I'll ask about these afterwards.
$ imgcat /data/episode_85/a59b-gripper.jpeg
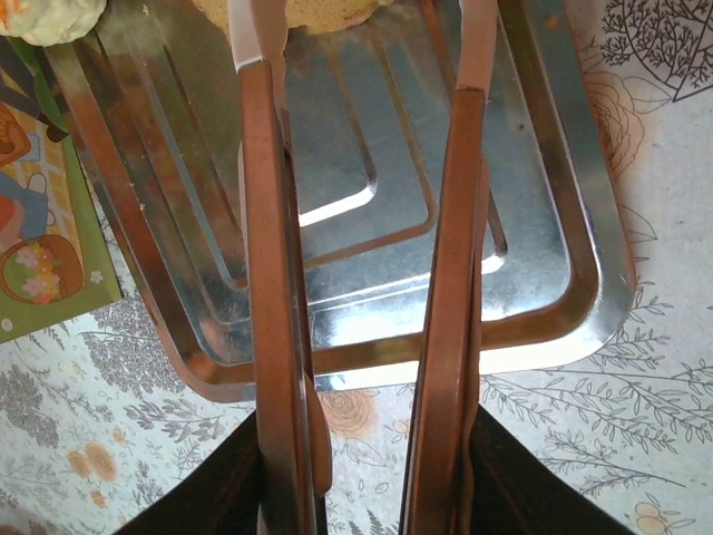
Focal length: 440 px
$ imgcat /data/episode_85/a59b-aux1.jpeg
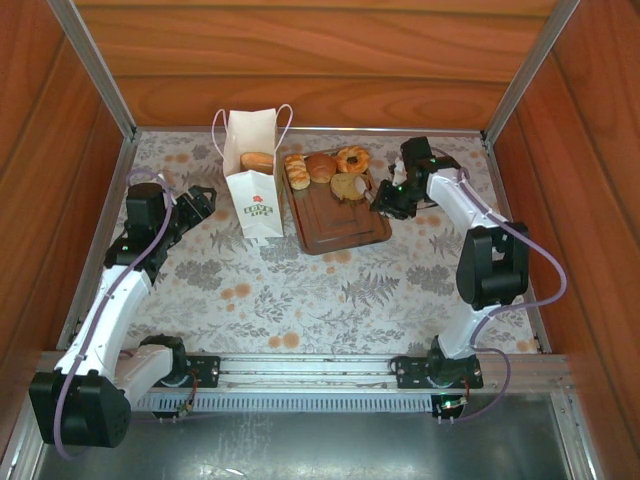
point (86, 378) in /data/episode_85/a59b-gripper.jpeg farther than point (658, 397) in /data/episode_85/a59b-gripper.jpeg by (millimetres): 186
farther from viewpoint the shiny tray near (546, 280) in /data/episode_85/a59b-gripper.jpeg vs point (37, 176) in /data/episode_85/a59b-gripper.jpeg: point (37, 176) in /data/episode_85/a59b-gripper.jpeg
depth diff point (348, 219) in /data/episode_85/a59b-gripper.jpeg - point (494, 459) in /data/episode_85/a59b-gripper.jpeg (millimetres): 133
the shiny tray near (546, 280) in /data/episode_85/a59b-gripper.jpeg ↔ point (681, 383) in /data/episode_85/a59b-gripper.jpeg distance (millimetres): 62
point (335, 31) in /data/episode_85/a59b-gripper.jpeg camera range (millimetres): 181
